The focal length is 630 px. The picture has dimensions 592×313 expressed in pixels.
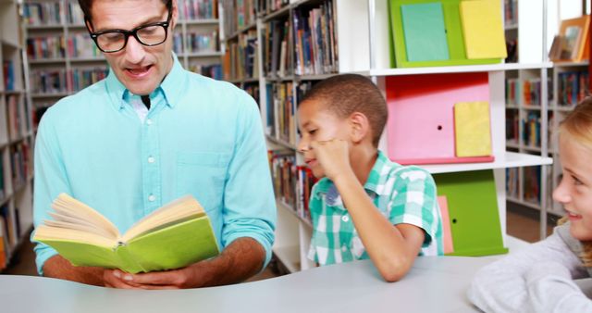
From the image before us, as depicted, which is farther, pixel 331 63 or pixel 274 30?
pixel 274 30

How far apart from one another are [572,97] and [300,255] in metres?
2.36

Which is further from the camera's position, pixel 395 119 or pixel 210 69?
pixel 210 69

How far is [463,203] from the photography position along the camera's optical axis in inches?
89.5

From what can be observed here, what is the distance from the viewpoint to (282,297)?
90 centimetres

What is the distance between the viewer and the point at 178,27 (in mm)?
6988

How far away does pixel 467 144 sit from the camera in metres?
2.23

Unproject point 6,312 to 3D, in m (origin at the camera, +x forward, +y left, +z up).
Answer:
(0.88, 0.40, -0.22)

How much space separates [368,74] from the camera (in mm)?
2045

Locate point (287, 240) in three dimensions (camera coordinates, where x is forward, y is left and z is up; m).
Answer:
(4.03, 0.06, -0.53)

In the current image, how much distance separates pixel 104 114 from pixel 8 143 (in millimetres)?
3402

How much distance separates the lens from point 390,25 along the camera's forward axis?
2238mm

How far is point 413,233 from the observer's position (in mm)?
1227

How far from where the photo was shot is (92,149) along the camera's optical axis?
54.2 inches

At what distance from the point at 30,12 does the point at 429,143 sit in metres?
5.80

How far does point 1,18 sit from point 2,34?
18 centimetres

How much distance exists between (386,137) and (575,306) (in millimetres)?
1494

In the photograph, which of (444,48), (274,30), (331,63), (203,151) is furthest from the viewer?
(274,30)

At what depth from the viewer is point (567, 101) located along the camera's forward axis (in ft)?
15.0

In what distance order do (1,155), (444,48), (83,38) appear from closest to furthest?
1. (444,48)
2. (1,155)
3. (83,38)

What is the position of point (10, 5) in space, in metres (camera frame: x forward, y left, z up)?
(4.98, 2.25, 1.19)

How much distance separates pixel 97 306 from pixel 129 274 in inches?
5.9

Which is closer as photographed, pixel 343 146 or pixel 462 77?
pixel 343 146
